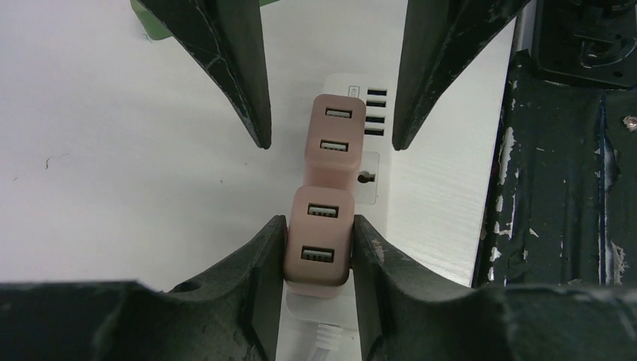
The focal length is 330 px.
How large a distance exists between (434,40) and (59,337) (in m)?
0.103

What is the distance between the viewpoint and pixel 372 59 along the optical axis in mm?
267

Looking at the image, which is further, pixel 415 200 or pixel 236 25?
pixel 415 200

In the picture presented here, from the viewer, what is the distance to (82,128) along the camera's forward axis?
253mm

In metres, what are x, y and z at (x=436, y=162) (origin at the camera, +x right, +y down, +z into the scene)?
(0.077, -0.013, 0.223)

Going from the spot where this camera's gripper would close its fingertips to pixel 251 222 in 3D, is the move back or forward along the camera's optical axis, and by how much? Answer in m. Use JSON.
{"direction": "forward", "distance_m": 0.062}

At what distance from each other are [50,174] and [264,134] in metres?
0.200

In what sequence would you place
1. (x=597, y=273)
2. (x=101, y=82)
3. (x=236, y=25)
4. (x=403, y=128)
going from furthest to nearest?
(x=101, y=82) → (x=597, y=273) → (x=403, y=128) → (x=236, y=25)

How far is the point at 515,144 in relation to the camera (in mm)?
224

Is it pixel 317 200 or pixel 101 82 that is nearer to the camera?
pixel 317 200

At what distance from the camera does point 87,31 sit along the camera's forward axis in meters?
0.303

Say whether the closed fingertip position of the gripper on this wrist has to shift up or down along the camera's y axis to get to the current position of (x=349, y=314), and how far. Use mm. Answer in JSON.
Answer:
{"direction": "down", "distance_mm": 51}

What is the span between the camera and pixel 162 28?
28.3 cm

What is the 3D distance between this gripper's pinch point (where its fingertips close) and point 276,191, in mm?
78

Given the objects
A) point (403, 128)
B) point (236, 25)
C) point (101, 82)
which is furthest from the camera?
point (101, 82)

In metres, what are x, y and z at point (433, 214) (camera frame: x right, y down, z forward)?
(0.070, 0.021, 0.207)

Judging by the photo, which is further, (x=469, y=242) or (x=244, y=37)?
(x=469, y=242)

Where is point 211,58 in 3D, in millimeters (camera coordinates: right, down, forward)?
(-34, -37, 97)

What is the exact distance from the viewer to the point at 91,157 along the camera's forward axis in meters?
0.240

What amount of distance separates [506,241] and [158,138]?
251 mm

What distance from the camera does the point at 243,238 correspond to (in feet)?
0.680

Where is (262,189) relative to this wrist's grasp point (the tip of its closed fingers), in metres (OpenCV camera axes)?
(-0.039, -0.013, 0.072)

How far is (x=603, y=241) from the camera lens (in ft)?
0.625

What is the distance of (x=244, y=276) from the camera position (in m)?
0.081

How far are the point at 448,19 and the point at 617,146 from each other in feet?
0.686

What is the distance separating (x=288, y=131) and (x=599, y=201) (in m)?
0.210

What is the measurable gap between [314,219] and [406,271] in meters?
0.051
